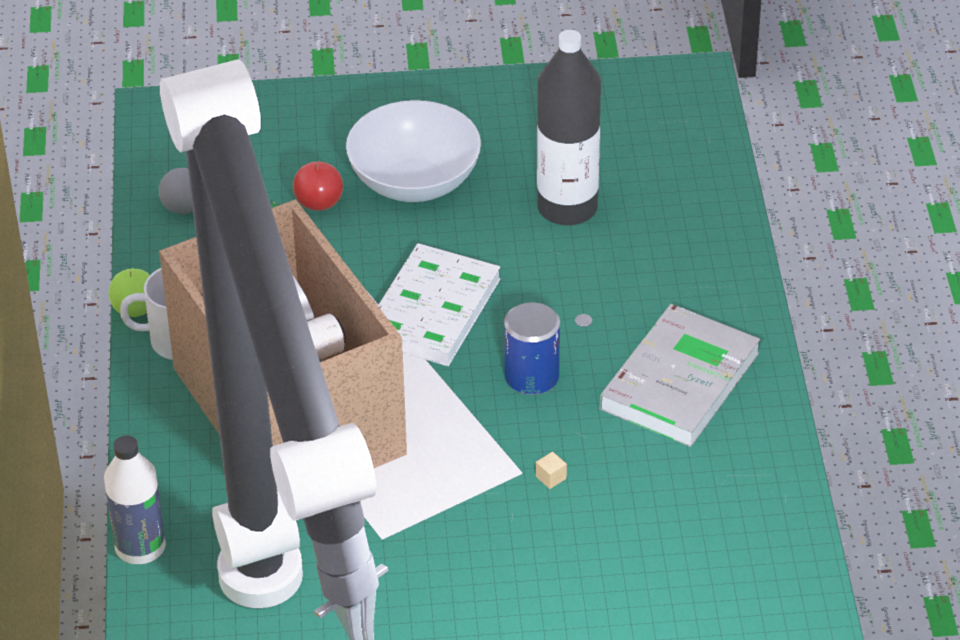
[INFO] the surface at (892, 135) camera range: 5.54 metres.
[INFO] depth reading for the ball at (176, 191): 4.01 metres.
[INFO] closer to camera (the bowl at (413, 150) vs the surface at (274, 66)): The bowl at (413, 150).
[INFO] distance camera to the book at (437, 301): 3.89 metres.
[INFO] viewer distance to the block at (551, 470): 3.66 metres.
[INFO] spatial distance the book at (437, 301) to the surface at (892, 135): 1.90 metres.
